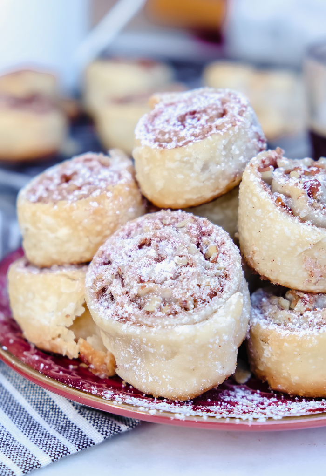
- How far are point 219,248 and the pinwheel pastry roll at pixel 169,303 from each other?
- 0.9 in
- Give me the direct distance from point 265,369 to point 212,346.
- 1.0 in
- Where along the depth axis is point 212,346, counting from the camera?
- 7.8 in
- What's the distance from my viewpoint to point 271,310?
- 8.5 in
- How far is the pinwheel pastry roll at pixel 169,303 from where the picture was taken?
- 8.0 in
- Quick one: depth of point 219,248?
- 8.4 in
